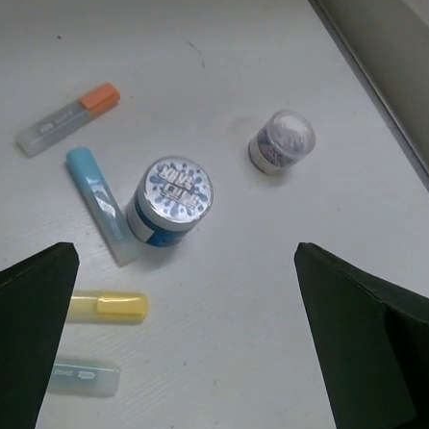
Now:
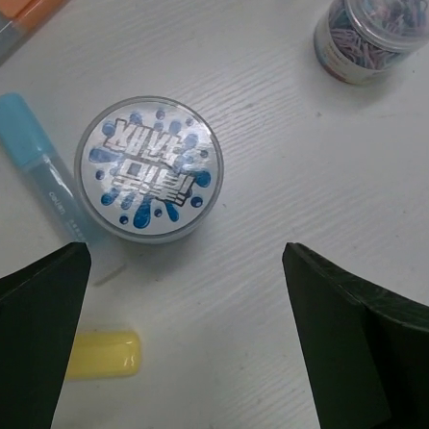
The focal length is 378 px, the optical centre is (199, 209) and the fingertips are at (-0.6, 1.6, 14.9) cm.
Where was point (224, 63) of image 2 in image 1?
[201, 152]
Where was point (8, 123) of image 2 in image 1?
[81, 163]
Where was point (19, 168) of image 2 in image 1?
[83, 189]
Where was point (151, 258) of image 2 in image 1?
[154, 254]
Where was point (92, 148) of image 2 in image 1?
[151, 176]
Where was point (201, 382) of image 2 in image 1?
[180, 333]
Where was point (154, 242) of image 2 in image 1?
[176, 229]
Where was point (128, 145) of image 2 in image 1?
[168, 177]
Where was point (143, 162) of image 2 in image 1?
[175, 186]
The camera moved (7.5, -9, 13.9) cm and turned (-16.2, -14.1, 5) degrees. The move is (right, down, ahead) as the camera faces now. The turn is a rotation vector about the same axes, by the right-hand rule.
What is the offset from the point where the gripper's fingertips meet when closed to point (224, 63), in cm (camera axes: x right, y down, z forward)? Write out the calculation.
Same point in image 1: (201, 152)
Lens distortion: small
Corrected for the turn = (201, 152) rotated by (16.2, 14.1, -5) degrees = (290, 26)
Disparity in x = 290 − 224 = 66 px
Pixels from centre = 290 − 199 = 91 px
Depth = (focal length × move right − pixels from centre × move ahead) / disparity = (378 × 7.5 − 91 × 13.9) / 66 = (2835 − 1264.9) / 66 = 1570.1 / 66 = 23.8 cm
Right of the camera = (x − centre x) × depth / focal length = (224 − 199) × 23.8 / 378 = 1.6 cm
Down from the camera = (y − centre y) × depth / focal length = (63 − 209) × 23.8 / 378 = -9.2 cm
From the fingertips = (right, down, depth) − fingertips = (1.6, -9.2, 23.8) − (-0.6, 1.6, 14.9) = (2.2, -10.8, 8.9) cm
Would closing now pinch that exact spot? no
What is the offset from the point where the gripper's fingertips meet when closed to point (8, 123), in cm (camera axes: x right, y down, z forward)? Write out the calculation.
Same point in image 1: (81, 163)
Lens distortion: small
Corrected for the turn = (81, 163) rotated by (16.2, 14.1, -5) degrees = (165, 59)
Disparity in x = 165 − 8 = 157 px
Pixels from centre = 165 − 199 = -34 px
Depth = (focal length × move right − pixels from centre × move ahead) / disparity = (378 × 7.5 − (-34) × 13.9) / 157 = (2835 − (-472.6)) / 157 = 3307.6 / 157 = 21.1 cm
Right of the camera = (x − centre x) × depth / focal length = (8 − 199) × 21.1 / 378 = -10.7 cm
Down from the camera = (y − centre y) × depth / focal length = (123 − 209) × 21.1 / 378 = -4.8 cm
From the fingertips = (right, down, depth) − fingertips = (-10.7, -4.8, 21.1) − (-0.6, 1.6, 14.9) = (-10.1, -6.4, 6.2) cm
Would closing now pinch that exact spot? no
